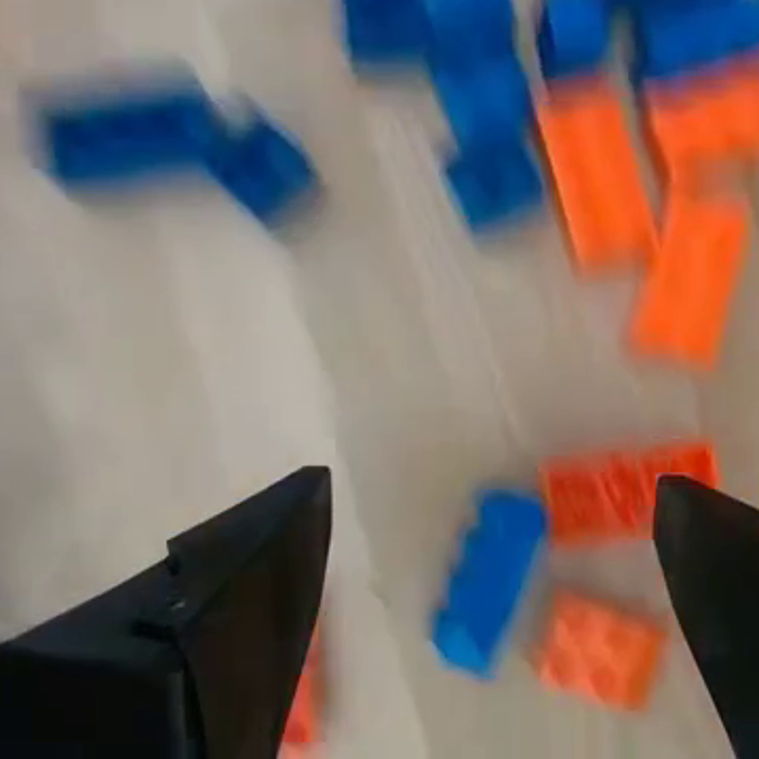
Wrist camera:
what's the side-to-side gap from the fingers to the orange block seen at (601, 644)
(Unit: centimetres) Approximately 4.7 centimetres right.
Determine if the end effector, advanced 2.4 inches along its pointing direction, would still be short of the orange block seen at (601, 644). Yes
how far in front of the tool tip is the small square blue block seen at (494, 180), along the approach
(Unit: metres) Estimated 0.175 metres.
